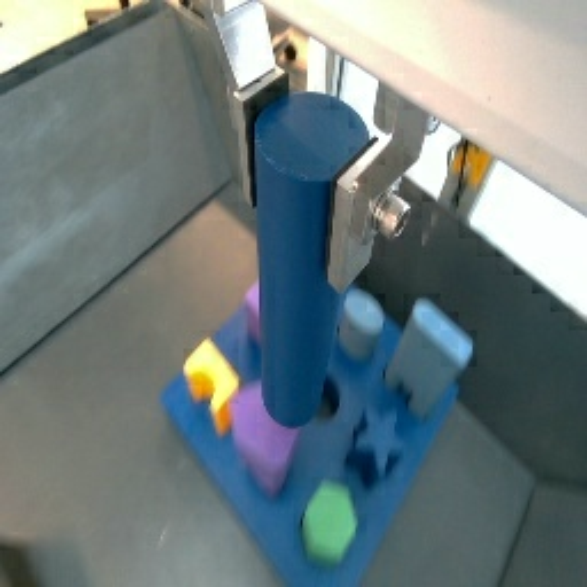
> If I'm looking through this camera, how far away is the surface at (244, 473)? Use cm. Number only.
34.3
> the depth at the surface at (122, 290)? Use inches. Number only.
19.1
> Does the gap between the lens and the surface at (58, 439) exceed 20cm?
yes
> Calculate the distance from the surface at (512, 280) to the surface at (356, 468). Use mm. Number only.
202
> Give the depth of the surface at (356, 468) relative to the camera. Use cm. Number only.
34.8
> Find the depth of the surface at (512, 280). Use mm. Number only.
339
